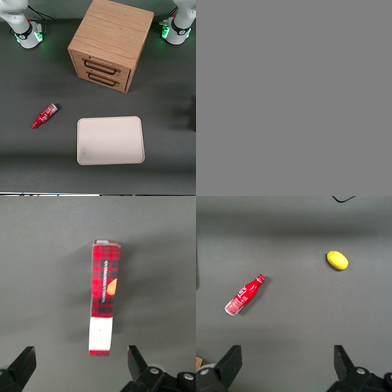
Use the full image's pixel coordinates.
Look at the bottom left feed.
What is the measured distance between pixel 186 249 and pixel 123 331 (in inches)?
9.19

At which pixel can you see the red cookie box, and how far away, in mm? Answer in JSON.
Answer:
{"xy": [103, 300], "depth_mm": 266}

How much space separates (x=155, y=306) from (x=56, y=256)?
25.5 centimetres

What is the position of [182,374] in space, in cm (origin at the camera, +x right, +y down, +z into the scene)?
(5.2, 5.0, 9.9)

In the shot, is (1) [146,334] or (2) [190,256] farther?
(1) [146,334]

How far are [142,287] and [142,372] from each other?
0.891ft

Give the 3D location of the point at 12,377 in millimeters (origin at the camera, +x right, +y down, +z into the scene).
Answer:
(-59, 58, 106)

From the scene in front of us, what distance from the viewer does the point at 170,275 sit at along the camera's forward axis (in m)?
0.354

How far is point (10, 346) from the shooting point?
0.422 metres

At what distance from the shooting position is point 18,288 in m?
0.357

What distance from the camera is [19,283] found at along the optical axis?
353mm

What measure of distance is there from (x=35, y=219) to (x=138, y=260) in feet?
0.732

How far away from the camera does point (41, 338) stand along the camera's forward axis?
41.2 centimetres

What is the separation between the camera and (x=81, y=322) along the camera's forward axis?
396 millimetres

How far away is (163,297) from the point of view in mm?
373

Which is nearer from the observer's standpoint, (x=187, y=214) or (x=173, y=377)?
(x=173, y=377)

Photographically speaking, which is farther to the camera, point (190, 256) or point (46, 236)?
point (190, 256)

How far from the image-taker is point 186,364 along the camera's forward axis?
45.5cm
